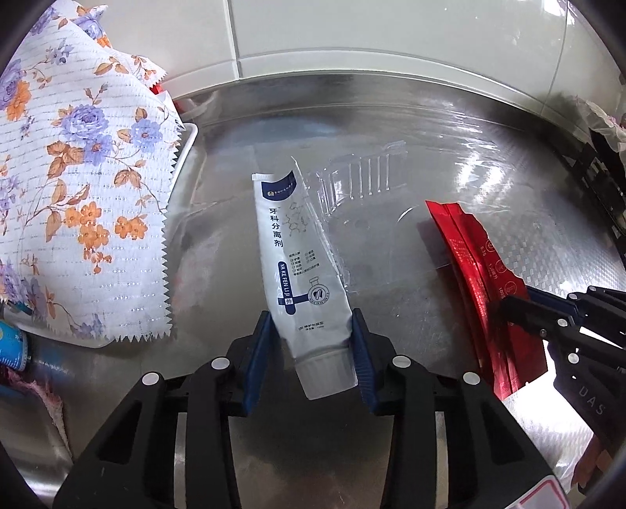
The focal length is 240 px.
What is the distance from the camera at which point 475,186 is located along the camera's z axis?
0.19 m

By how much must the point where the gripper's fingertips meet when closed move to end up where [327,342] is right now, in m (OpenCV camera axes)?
(0.007, 0.002, -0.031)

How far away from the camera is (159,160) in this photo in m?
0.13

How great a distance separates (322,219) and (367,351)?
102 millimetres

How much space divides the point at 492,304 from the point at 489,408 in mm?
88

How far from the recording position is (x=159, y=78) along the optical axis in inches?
6.75

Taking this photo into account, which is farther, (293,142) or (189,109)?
(189,109)

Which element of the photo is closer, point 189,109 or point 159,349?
point 159,349

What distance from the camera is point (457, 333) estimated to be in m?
0.12

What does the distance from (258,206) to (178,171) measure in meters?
0.11

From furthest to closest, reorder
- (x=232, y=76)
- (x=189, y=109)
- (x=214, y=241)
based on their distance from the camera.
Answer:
(x=189, y=109), (x=232, y=76), (x=214, y=241)

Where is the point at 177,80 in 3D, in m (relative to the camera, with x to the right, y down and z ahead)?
(-0.165, -0.217, 0.200)

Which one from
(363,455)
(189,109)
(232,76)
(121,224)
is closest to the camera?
(363,455)

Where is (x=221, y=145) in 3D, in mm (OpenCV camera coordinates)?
(-98, -121, 227)

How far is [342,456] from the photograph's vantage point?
8.8 cm

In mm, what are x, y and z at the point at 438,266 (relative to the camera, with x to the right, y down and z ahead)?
(83, 6, 143)

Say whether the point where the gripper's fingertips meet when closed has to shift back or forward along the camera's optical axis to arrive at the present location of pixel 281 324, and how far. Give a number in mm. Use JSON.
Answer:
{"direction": "back", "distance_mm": 20}

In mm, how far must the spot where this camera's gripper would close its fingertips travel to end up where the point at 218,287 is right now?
60

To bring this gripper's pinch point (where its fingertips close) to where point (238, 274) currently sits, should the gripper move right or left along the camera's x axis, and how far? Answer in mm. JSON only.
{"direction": "left", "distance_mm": 45}

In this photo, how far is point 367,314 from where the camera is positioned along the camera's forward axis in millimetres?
129

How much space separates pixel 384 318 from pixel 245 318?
0.258ft

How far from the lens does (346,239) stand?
15.6 cm

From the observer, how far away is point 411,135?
0.752 feet

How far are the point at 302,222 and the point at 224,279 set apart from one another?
2.35 inches

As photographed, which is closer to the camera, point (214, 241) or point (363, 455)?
point (363, 455)

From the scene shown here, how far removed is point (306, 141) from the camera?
22.1 cm

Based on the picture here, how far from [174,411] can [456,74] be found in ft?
1.47
